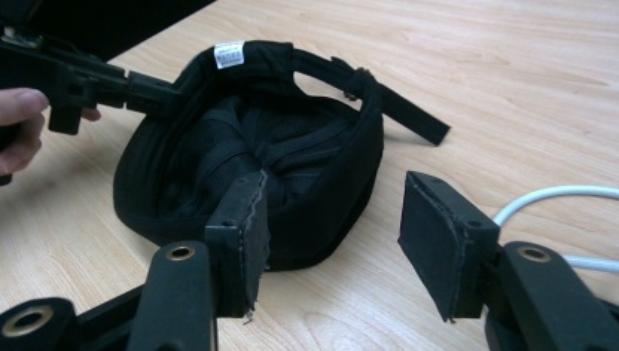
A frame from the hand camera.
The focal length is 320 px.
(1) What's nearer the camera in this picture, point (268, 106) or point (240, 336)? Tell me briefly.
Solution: Closer: point (240, 336)
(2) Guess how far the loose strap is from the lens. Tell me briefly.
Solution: Depth: 23.5 centimeters.
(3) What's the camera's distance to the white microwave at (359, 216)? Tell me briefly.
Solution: No white microwave in view, so I can't say.
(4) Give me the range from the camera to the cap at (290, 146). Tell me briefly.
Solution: I'd say 24.9 centimeters.
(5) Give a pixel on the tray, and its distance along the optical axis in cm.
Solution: This photo doesn't show any tray.
